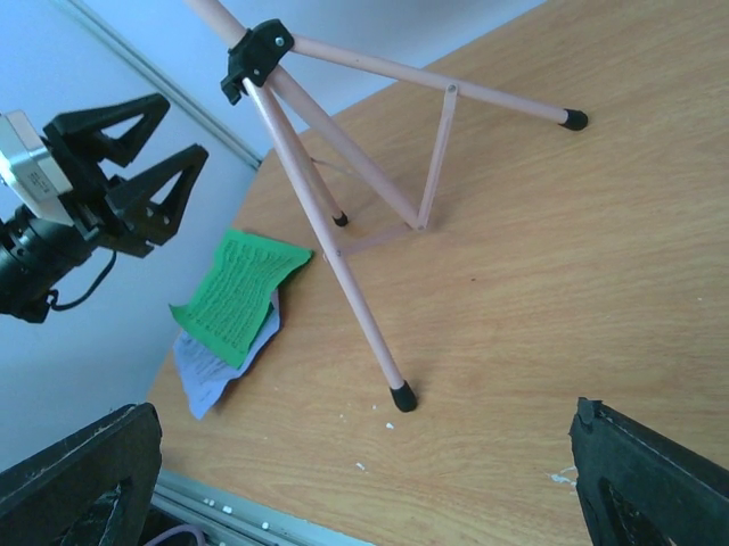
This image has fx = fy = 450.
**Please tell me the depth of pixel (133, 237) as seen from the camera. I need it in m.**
About 0.342 meters.

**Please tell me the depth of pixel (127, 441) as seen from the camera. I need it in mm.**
About 82 millimeters.

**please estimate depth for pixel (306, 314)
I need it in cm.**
About 59.8 centimeters.

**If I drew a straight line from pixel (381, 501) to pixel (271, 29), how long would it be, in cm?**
About 39.3 centimeters.

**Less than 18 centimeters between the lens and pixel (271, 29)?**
No.

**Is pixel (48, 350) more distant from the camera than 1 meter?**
No.

